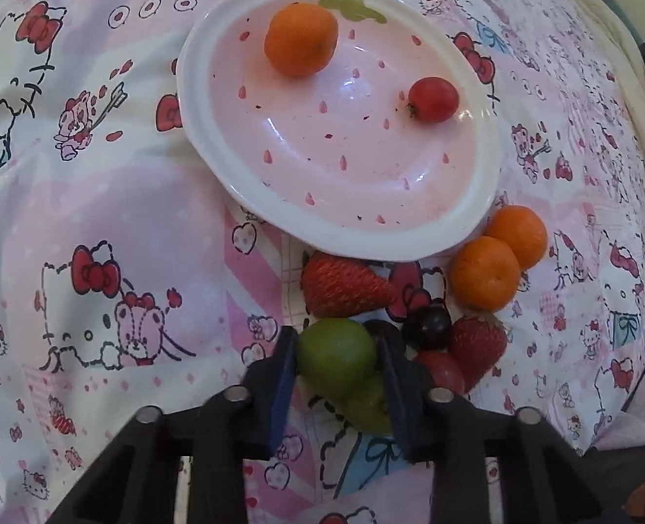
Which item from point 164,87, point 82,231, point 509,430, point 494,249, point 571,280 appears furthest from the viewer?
point 571,280

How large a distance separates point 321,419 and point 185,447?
69 mm

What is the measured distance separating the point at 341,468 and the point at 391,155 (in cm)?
17.1

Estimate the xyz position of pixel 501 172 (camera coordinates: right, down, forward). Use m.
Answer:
(0.131, -0.067, 0.187)

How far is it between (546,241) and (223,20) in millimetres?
235

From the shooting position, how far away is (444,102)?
159 millimetres

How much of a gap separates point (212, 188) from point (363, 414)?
114 millimetres

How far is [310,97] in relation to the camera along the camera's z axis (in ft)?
0.51

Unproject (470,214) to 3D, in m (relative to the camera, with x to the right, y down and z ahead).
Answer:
(0.083, -0.027, 0.155)

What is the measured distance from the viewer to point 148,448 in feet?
0.17

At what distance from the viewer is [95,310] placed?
0.10 meters

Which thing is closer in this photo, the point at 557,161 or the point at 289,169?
the point at 289,169

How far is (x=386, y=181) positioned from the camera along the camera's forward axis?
16.5 cm

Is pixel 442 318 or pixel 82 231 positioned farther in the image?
pixel 442 318

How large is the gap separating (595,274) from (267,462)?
322 mm

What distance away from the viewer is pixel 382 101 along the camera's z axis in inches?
6.70

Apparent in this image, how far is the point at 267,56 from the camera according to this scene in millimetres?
131

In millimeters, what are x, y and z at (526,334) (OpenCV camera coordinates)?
(144, 52, 173)

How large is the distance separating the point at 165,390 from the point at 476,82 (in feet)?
0.87

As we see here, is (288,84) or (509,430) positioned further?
(288,84)

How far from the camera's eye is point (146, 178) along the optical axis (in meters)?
0.11

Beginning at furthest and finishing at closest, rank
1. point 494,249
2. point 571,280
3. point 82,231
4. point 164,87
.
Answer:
point 571,280, point 494,249, point 164,87, point 82,231

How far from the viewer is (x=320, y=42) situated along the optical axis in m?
0.12
